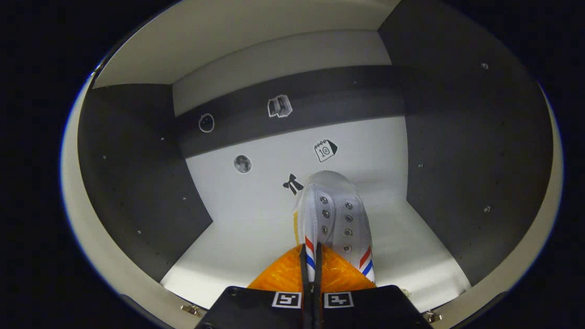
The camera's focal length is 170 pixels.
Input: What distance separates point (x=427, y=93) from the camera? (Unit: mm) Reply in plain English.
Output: Point (x=427, y=93) sits about 156 mm away.
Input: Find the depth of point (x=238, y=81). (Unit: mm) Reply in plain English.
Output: It's about 269 mm away.
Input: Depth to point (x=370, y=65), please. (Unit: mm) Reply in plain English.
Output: It's roughly 225 mm from the lens.
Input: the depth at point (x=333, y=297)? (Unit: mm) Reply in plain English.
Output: Around 55 mm.
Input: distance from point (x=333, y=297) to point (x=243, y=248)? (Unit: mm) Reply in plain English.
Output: It comes to 275 mm.
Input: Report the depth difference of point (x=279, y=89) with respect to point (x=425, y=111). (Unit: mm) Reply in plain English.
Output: Point (x=279, y=89) sits 88 mm further back.
